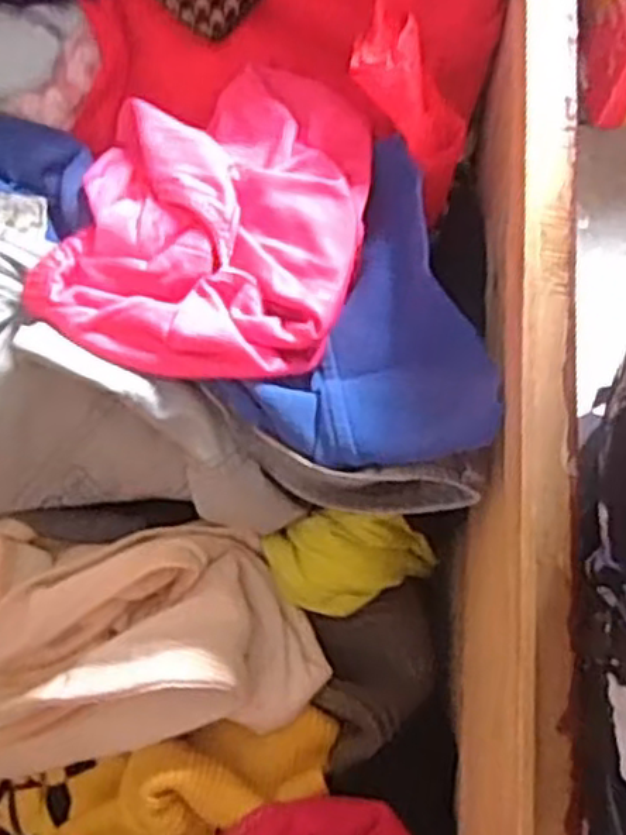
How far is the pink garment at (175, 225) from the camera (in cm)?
45.7
